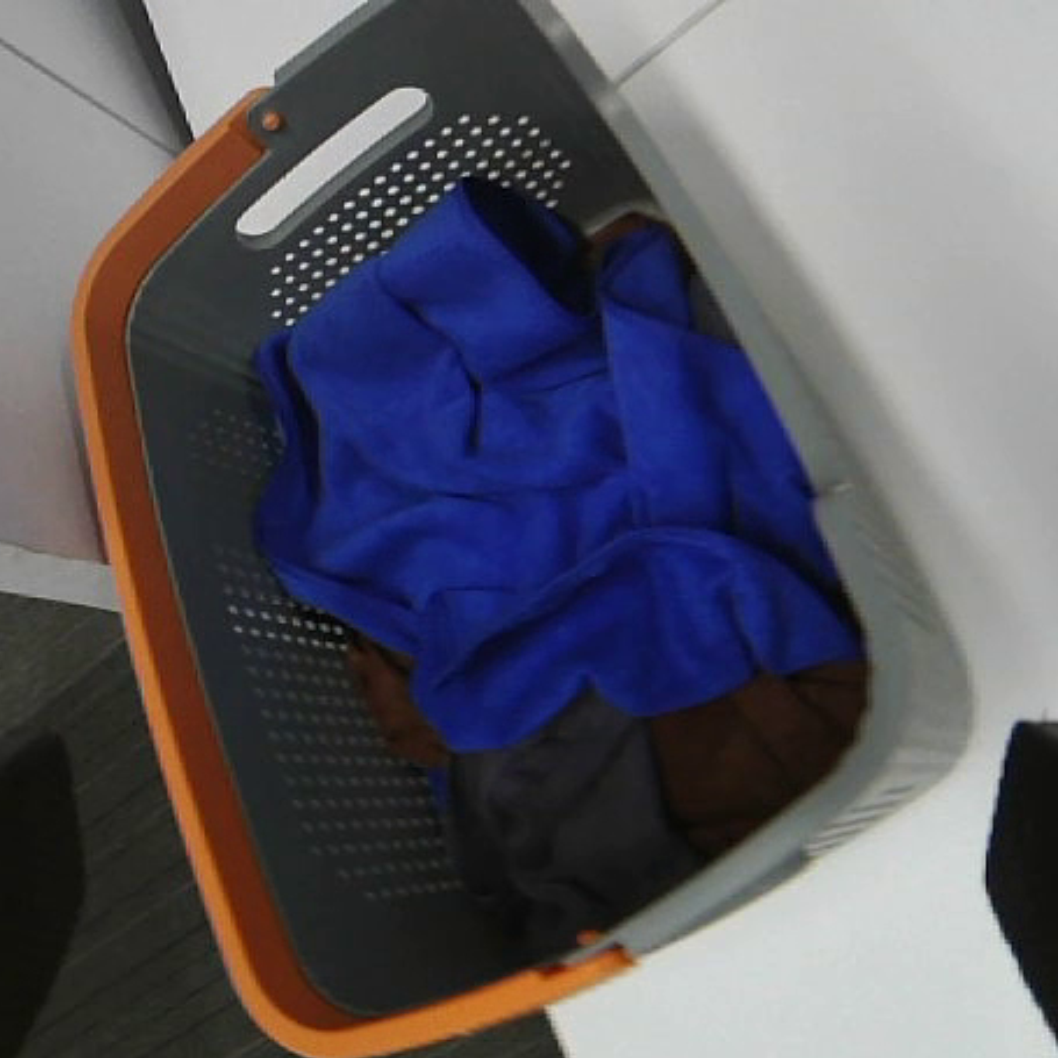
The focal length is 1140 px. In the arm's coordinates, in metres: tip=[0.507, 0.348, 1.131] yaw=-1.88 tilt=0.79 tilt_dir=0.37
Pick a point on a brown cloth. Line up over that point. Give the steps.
Brown cloth: at (761, 747)
Going straight down, the gripper lands at: (1056, 783)
Gap right in the picture ≈ -0.100 m
Gap up in the picture ≈ 0.012 m
Picture right, in the arm's axes = (cos(yaw), sin(yaw)) = (cos(-1.88), sin(-1.88)) = (-0.304, -0.953)
Picture up, in the arm's axes = (-sin(yaw), cos(yaw)) = (0.953, -0.304)
Move = gap right × picture right + gap up × picture up = -0.100 × (-0.304, -0.953) + 0.012 × (0.953, -0.304) = (0.042, 0.092) m
Goal = tip + move = (0.507, 0.348) + (0.042, 0.092) = (0.549, 0.440) m
Length of the move = √(0.042² + 0.092²) = 0.101 m
Lined up before the move (within 0.02 m)? 0.101 ≥ 0.02, so no
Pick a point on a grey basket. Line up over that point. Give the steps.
Grey basket: at (145, 582)
Going straight down, the gripper lands at: (1056, 783)
Gap right in the picture ≈ -0.309 m
Gap up in the picture ≈ 0.074 m
Picture right, in the arm's axes = (cos(yaw), sin(yaw)) = (cos(-1.88), sin(-1.88)) = (-0.304, -0.953)
Picture up, in the arm's axes = (-sin(yaw), cos(yaw)) = (0.953, -0.304)
Move = gap right × picture right + gap up × picture up = -0.309 × (-0.304, -0.953) + 0.074 × (0.953, -0.304) = (0.164, 0.272) m
Goal = tip + move = (0.507, 0.348) + (0.164, 0.272) = (0.671, 0.620) m
Length of the move = √(0.164² + 0.272²) = 0.318 m
Lined up before the move (within 0.02 m)? 0.318 ≥ 0.02, so no
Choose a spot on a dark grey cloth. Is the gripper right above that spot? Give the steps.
Dark grey cloth: at (577, 815)
Going straight down, the gripper lands at: (1056, 783)
Gap right in the picture ≈ -0.175 m
Gap up in the picture ≈ -0.016 m
Picture right, in the arm's axes = (cos(yaw), sin(yaw)) = (cos(-1.88), sin(-1.88)) = (-0.304, -0.953)
Picture up, in the arm's axes = (-sin(yaw), cos(yaw)) = (0.953, -0.304)
Move = gap right × picture right + gap up × picture up = -0.175 × (-0.304, -0.953) + (-0.016) × (0.953, -0.304) = (0.038, 0.172) m
Goal = tip + move = (0.507, 0.348) + (0.038, 0.172) = (0.545, 0.520) m
Length of the move = √(0.038² + 0.172²) = 0.176 m
Lined up (within 0.02 m)? 0.176 ≥ 0.02, so no
